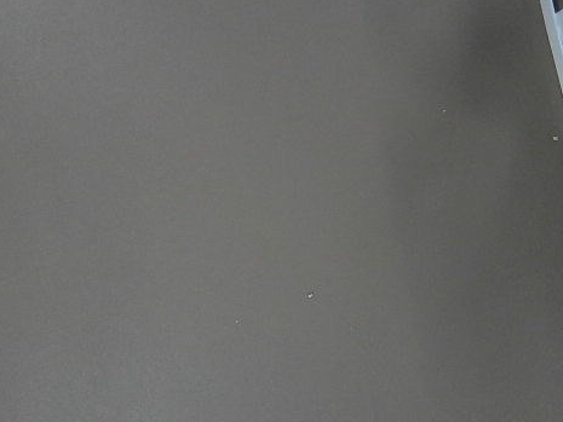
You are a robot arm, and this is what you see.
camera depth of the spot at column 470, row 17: 34.6 centimetres
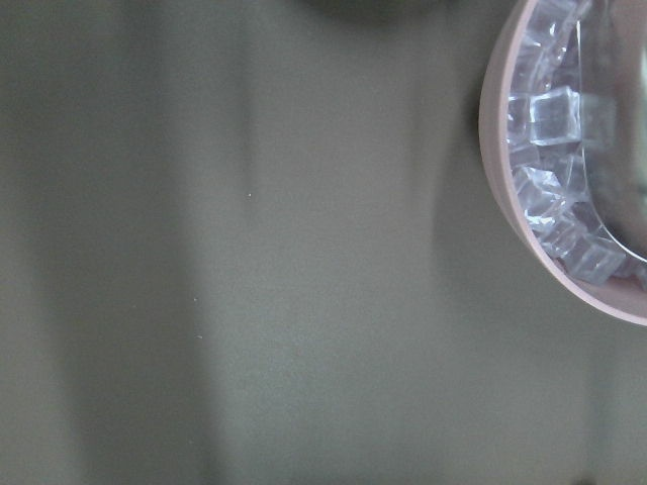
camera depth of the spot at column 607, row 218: 22.4 centimetres
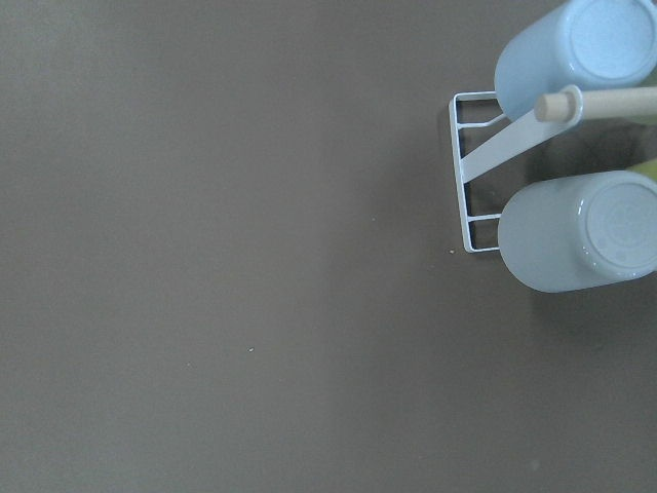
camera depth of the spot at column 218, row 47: 39.8 centimetres
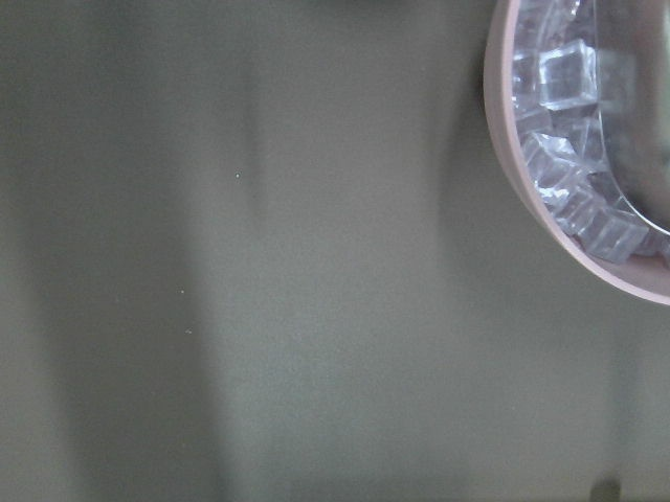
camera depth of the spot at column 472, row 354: 30.3 centimetres
